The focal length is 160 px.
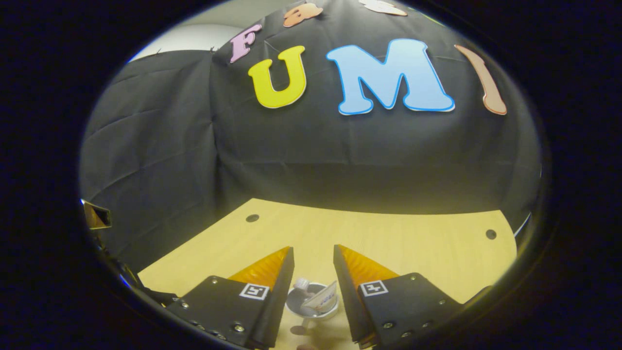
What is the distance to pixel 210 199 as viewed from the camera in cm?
77.2

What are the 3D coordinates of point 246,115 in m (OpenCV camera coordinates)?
(-0.299, -0.332, 0.622)

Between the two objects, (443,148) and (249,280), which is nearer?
(249,280)

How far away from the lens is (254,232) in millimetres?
461

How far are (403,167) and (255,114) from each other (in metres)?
0.612

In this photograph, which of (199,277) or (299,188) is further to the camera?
(299,188)

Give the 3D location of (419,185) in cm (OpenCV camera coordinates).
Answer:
(32.4, 2.2, 39.0)

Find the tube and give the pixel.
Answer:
(321, 297)

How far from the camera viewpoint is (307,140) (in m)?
0.526

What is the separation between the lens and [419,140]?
1.136 feet

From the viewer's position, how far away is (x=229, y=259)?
334 millimetres

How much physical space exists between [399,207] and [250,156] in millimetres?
666

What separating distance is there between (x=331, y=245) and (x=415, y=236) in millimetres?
238

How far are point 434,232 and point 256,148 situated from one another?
759mm

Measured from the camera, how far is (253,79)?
1.769 ft

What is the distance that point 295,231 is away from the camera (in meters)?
0.456

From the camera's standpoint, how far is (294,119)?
521 millimetres

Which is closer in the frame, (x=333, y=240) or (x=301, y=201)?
(x=333, y=240)
